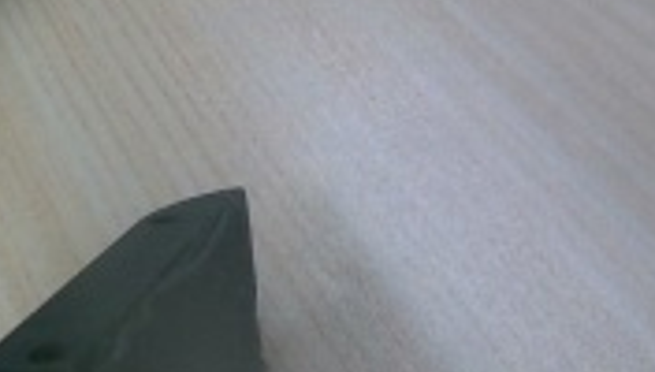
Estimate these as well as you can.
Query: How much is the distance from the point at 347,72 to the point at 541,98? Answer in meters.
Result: Straight line: 0.030 m.
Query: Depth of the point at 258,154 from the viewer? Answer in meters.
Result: It's roughly 0.122 m from the lens.
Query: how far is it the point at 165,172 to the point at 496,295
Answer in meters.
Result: ~0.051 m
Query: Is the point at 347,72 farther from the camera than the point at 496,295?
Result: Yes.
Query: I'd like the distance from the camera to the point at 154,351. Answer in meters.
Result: I'd say 0.073 m.
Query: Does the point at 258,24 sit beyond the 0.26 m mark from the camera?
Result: No.
